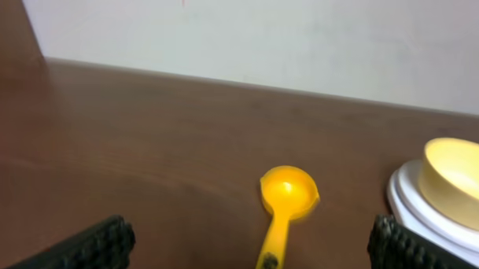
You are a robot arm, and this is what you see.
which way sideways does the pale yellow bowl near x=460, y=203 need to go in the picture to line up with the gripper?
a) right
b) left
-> b)
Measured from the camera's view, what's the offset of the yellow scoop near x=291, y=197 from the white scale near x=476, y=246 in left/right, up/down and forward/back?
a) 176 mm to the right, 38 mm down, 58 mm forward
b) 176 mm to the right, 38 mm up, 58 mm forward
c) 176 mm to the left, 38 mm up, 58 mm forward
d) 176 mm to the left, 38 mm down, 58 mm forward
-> c)
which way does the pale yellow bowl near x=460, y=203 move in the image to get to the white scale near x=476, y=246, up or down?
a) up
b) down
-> b)
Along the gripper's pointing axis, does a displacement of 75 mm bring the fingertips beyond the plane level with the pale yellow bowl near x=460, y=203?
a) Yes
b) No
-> b)
